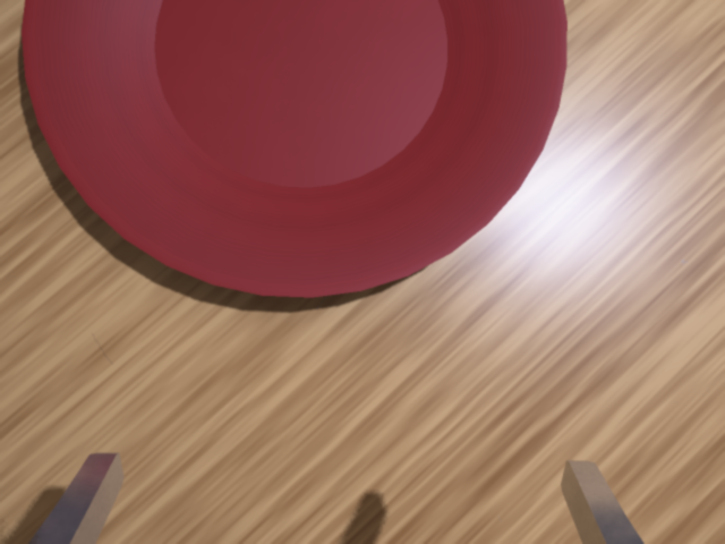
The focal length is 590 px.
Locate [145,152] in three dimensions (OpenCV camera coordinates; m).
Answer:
(-0.085, -0.047, 0.234)

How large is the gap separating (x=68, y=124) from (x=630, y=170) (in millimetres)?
228

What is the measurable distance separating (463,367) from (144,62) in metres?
0.180

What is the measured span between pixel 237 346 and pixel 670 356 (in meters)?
0.178

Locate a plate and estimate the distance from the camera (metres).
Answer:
(296, 127), 0.244 metres

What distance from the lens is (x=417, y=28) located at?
25.1cm

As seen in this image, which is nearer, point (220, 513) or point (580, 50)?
point (220, 513)

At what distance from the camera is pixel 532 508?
23.7 centimetres

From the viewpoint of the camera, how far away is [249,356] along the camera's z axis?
23.8 cm

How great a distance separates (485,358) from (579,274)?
0.053 meters

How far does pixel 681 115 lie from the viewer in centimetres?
25.7

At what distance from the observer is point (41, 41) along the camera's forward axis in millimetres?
229

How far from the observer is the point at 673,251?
25.1 cm

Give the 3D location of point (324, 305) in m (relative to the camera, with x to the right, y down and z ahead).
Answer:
(-0.015, 0.014, 0.241)

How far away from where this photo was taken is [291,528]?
0.759 ft

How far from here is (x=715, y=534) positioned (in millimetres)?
239
